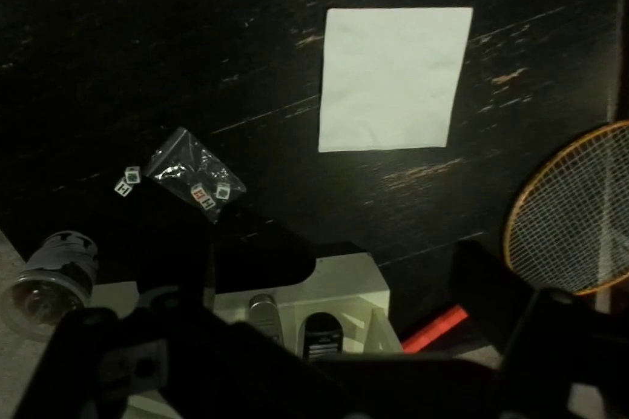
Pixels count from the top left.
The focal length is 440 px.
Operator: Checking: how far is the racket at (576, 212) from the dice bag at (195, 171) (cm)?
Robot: Best guess: 52.5 cm.
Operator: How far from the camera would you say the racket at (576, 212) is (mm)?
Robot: Estimated at 615 mm.
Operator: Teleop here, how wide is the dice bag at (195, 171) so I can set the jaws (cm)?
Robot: Something like 7.4 cm.
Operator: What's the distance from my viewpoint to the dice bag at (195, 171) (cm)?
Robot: 56.1 cm or so.
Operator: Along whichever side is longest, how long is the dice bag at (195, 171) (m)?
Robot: Best guess, 0.112 m.
